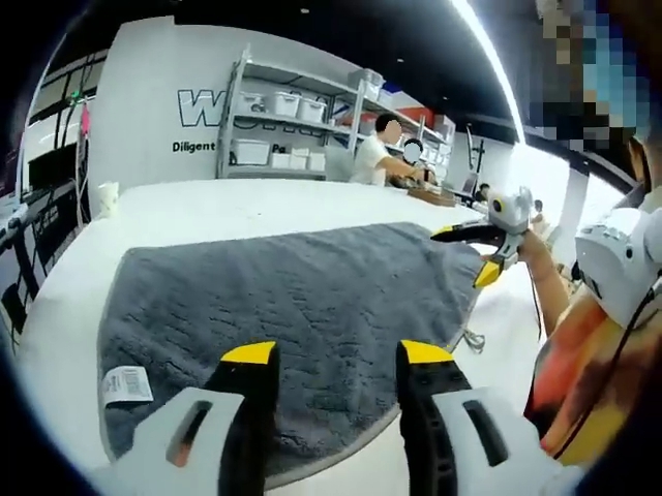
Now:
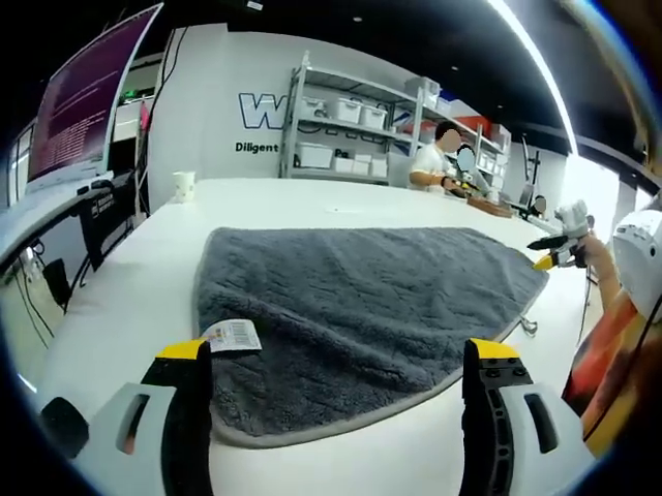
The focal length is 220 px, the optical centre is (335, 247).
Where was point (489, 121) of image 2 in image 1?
[433, 112]
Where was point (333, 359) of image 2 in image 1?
hidden
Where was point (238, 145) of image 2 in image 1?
[175, 145]
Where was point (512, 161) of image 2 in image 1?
[455, 151]
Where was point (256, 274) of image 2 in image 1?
[157, 305]
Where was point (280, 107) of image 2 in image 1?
[218, 103]
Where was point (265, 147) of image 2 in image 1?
[202, 145]
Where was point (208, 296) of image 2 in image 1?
[107, 336]
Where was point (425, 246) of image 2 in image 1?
[353, 251]
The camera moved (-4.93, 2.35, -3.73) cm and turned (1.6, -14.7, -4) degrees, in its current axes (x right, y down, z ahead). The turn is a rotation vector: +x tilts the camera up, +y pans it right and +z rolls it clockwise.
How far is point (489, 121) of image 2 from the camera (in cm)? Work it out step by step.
Match in image 1: (433, 112)
Lens distortion: too large to triangulate
Depth by eye ≈ 376.5 cm
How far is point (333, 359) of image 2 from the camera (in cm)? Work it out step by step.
Match in image 1: hidden, so can't triangulate
Depth by eye ≈ 14.5 cm
